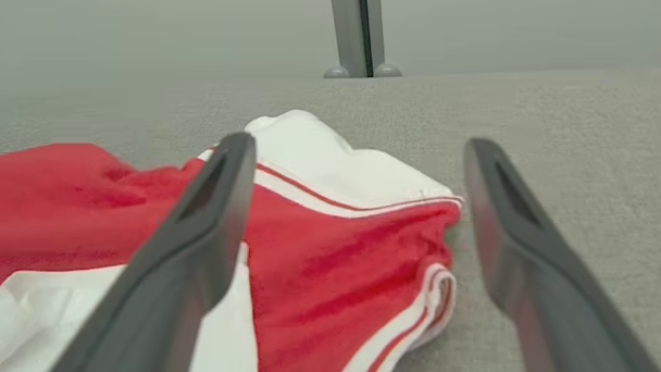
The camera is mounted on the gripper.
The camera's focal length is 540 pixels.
Query: Is the gap between the camera and the spot at (229, 32) smaller than 0.43 metres?
Result: no
Query: Is the gap between the camera and the spot at (142, 152) smaller than 0.21 metres?
Result: no
Query: Is the gap between the camera and the spot at (584, 334) smaller than 0.098 metres?
Result: yes
Query: Is the gap between the camera and the spot at (198, 305) smaller than 0.1 metres?
Result: yes
Query: Is the gap between the camera and the spot at (49, 211) smaller than 0.2 metres?
Result: no
